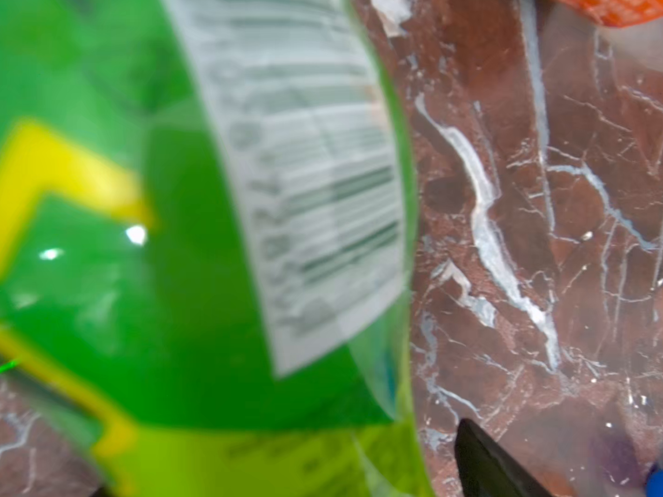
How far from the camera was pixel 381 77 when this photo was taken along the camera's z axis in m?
0.100

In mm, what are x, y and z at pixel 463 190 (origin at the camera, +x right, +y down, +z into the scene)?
(47, -19, 115)

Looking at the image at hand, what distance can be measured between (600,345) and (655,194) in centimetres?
6.9

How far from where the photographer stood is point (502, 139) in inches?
4.64

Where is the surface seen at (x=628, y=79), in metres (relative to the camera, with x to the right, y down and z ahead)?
(0.119, -0.063, 0.133)

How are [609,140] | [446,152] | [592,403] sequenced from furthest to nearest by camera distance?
1. [592,403]
2. [609,140]
3. [446,152]

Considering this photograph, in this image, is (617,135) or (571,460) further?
(571,460)

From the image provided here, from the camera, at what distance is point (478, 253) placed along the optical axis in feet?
0.399

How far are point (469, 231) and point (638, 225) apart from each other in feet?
0.305

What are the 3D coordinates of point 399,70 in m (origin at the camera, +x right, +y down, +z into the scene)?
(0.021, -0.052, 0.101)

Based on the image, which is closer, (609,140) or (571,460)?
(609,140)

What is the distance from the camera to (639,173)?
14.4cm

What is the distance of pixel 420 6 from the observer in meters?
0.101

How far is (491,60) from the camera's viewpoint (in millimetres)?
112

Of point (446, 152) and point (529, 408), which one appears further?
point (529, 408)

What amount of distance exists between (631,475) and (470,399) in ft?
0.432

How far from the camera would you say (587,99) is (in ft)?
0.420

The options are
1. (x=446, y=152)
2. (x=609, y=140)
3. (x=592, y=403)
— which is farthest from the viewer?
(x=592, y=403)

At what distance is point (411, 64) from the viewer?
0.336 ft

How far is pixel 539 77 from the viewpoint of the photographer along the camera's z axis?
119 millimetres

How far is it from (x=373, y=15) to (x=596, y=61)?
0.094 m

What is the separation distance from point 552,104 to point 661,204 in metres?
0.081

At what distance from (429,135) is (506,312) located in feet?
0.245
